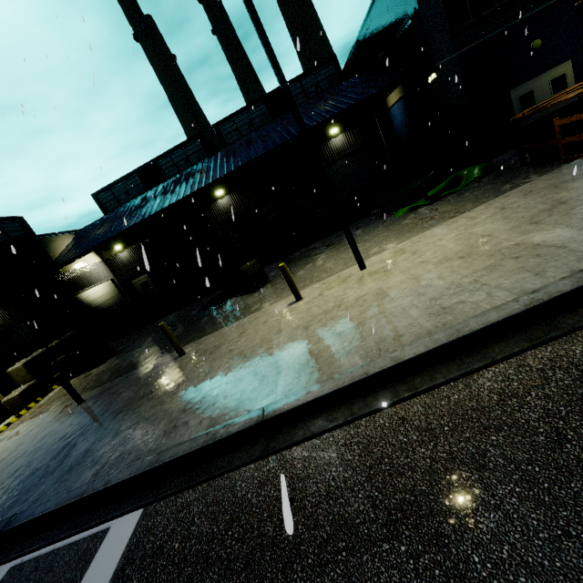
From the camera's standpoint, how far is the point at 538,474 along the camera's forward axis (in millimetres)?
2451

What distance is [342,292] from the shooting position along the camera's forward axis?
7488 millimetres

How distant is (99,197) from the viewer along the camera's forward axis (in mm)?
25109

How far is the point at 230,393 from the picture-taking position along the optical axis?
552cm

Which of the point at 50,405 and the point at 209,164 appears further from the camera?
the point at 209,164

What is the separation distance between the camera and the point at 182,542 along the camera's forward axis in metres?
3.45

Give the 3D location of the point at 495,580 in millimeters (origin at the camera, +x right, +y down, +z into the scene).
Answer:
(1417, 2013, 2029)

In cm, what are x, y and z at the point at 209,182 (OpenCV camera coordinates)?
(-463, -611, 1636)

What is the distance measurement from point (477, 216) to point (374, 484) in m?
7.61

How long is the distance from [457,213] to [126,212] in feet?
65.6

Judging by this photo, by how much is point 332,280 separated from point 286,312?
182 cm

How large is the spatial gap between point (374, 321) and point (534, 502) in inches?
132

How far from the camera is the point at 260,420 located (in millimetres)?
4352

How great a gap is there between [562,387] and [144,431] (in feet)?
21.7

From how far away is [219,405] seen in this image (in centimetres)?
533

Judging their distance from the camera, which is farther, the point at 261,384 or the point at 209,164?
the point at 209,164

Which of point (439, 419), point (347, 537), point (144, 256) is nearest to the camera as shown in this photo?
point (144, 256)

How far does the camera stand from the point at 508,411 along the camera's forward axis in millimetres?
3045

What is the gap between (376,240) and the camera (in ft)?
36.4

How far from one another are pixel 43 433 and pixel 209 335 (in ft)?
18.0

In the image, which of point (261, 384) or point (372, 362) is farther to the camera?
point (261, 384)

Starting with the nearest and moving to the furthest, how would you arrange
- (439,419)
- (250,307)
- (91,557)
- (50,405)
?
1. (439,419)
2. (91,557)
3. (250,307)
4. (50,405)

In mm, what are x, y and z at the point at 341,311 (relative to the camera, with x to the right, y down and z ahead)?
(1107, 457, 6500)
